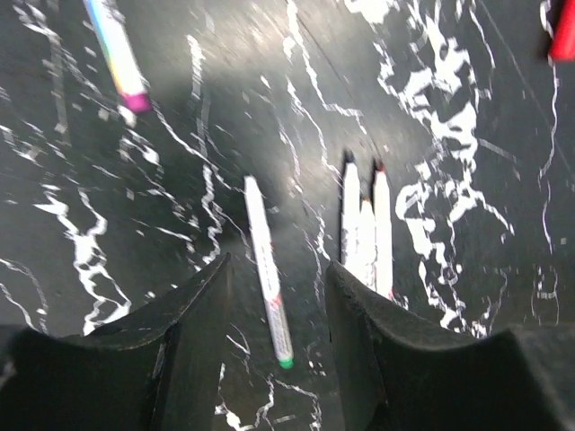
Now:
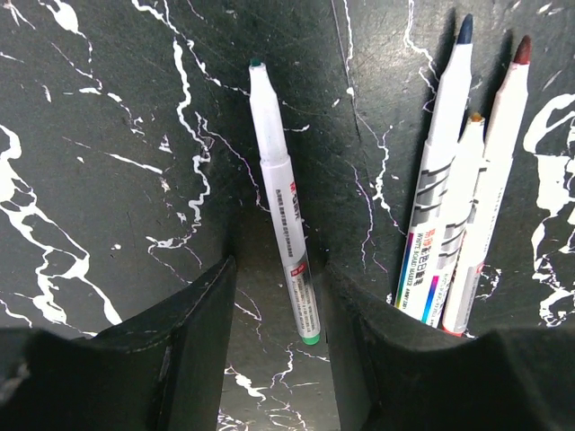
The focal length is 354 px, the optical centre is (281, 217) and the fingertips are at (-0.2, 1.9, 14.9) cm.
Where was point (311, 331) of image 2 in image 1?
[287, 354]
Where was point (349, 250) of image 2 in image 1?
[307, 288]
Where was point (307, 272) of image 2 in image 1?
[281, 305]
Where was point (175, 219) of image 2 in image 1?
[193, 270]
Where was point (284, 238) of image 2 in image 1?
[266, 278]
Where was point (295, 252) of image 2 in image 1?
[273, 288]
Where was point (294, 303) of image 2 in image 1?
[273, 328]
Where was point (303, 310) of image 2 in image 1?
[279, 334]
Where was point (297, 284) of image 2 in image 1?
[275, 312]
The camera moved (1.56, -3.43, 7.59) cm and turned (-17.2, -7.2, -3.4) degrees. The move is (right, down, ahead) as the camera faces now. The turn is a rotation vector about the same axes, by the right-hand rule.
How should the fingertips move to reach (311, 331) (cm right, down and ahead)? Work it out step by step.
Match in image 1: (287, 354)
Lens distortion: small
Without the rotation = (287, 354) rotated by (17.2, 7.2, 3.4) degrees = (326, 243)
Shift in y = 243 - 331 = -88 px
Pixels from centre = 243 - 217 = 26 px
Depth = (focal length * move down - pixels from centre * move ahead) / shift = (354 * (-3.43) - 26 * 7.59) / (-88) = (-1214.22 - 197.34) / (-88) = -1411.56 / (-88) = 16.0 cm
Right of the camera = (x - centre x) * depth / focal length = (311 - 281) * 16.0 / 354 = 1.4 cm
Down from the camera = (y - centre y) * depth / focal length = (331 - 217) * 16.0 / 354 = 5.2 cm
From the fingertips = (right, down, depth) - fingertips = (1.4, 5.2, 16.0) - (-0.2, 1.9, 14.9) = (1.6, 3.3, 1.1) cm
If I closed now, would that point be between the fingertips? no
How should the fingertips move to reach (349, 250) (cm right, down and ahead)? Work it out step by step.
Match in image 1: (307, 288)
Lens distortion: small
Without the rotation = (307, 288) rotated by (17.2, 7.2, 3.4) degrees = (351, 184)
Shift in y = 184 - 250 = -66 px
Pixels from centre = 184 - 217 = -33 px
Depth = (focal length * move down - pixels from centre * move ahead) / shift = (354 * (-3.43) - (-33) * 7.59) / (-66) = (-1214.22 - (-250.47)) / (-66) = -963.75 / (-66) = 14.6 cm
Right of the camera = (x - centre x) * depth / focal length = (349 - 281) * 14.6 / 354 = 2.8 cm
Down from the camera = (y - centre y) * depth / focal length = (250 - 217) * 14.6 / 354 = 1.4 cm
From the fingertips = (right, down, depth) - fingertips = (2.8, 1.4, 14.6) - (-0.2, 1.9, 14.9) = (3.0, -0.5, -0.3) cm
If I closed now, would that point be between the fingertips? maybe
